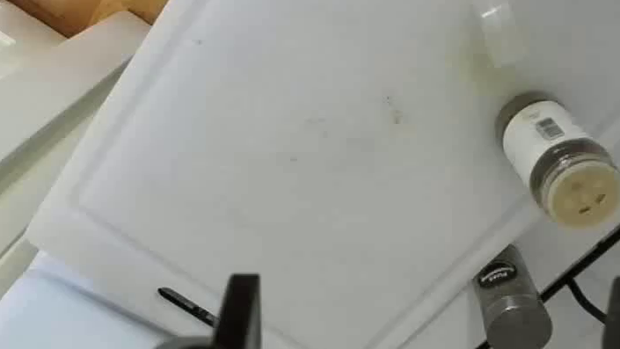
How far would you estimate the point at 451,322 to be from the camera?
54.7cm

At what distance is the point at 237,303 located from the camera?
137mm

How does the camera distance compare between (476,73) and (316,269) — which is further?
(316,269)

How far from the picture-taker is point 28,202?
0.76 meters

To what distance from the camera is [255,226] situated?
18.54 inches

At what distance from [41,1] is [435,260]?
48.58 inches

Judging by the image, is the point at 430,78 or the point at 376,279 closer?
the point at 430,78

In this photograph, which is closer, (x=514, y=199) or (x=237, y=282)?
(x=237, y=282)

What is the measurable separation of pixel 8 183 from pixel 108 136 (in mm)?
393

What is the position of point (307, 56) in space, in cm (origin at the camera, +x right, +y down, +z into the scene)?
(-0.2, -7.4, 41.8)

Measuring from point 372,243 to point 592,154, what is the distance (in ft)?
0.59

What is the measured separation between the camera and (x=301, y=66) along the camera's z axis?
0.42 meters

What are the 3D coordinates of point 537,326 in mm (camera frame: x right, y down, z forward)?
(156, 104, 435)

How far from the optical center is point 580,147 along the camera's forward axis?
13.39 inches

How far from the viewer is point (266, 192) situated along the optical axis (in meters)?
0.46

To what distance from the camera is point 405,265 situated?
48.1cm

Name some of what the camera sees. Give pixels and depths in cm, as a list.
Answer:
- metal lid [519,328]: 43.7 cm
- white cover board [304,115]: 43.4 cm
